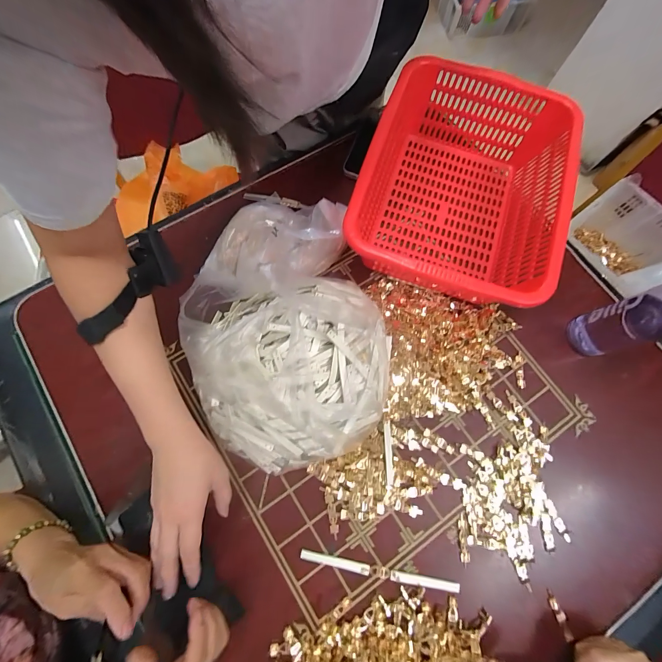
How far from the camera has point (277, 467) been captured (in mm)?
417

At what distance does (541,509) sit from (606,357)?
290mm

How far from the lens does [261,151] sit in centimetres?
64.9

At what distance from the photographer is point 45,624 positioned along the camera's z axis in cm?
52.4

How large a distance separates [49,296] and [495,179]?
82.7 cm

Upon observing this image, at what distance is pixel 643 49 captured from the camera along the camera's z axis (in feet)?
3.929

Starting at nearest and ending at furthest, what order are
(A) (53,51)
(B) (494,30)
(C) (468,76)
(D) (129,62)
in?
(A) (53,51) → (D) (129,62) → (C) (468,76) → (B) (494,30)

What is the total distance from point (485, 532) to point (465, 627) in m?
0.120

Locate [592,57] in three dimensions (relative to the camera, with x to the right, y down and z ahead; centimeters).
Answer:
(109.9, -115.3, 131.7)

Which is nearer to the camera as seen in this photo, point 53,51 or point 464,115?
point 53,51

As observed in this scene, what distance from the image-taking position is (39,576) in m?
0.308

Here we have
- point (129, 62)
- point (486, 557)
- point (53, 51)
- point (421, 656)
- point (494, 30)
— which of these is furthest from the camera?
point (494, 30)

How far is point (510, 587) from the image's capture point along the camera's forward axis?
17.00 inches

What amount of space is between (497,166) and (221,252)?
54.8 cm

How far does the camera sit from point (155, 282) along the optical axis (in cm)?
37.8

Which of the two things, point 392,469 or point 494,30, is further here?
point 494,30

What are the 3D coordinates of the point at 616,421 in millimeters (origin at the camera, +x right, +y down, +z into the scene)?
(494, 156, 542)

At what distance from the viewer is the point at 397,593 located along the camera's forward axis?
0.420 m

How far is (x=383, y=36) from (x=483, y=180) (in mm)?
298

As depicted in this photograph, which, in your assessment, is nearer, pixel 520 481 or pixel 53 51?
pixel 53 51

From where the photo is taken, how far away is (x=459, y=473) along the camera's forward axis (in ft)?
1.542

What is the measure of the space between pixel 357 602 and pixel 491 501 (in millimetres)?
234

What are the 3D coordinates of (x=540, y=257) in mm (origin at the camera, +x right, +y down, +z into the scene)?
(302, -106, 450)
